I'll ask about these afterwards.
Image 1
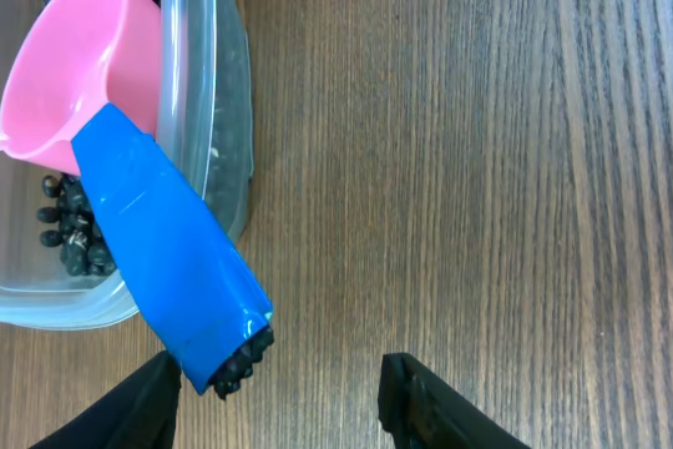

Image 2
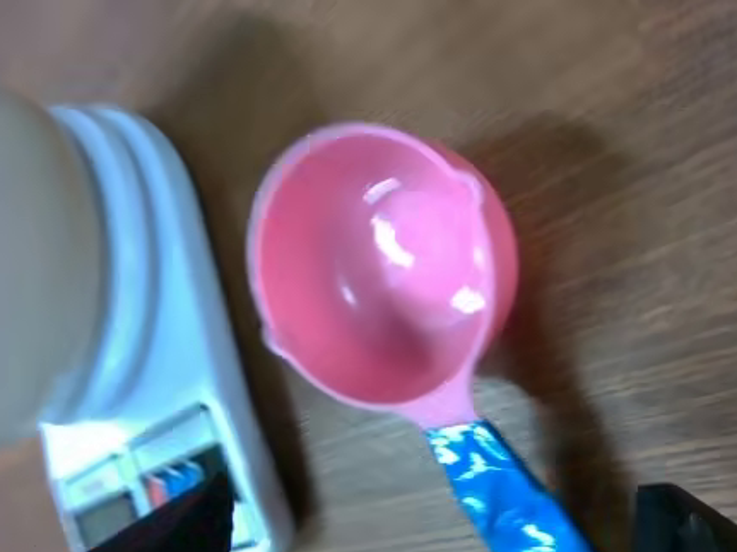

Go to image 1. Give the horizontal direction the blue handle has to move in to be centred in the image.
right
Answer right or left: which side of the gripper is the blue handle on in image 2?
right
